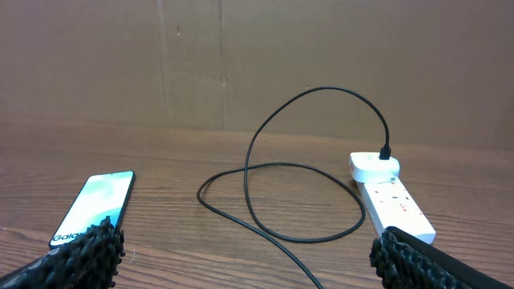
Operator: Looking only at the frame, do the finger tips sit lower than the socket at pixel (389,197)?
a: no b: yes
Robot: b: yes
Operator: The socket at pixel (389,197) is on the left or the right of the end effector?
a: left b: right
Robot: b: right
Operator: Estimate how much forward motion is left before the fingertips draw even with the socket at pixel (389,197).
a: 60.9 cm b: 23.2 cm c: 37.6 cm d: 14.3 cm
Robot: b: 23.2 cm
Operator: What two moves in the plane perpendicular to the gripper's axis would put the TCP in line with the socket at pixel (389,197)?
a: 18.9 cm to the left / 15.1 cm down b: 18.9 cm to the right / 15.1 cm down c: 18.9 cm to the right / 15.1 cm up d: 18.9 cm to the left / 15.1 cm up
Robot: b: 18.9 cm to the right / 15.1 cm down
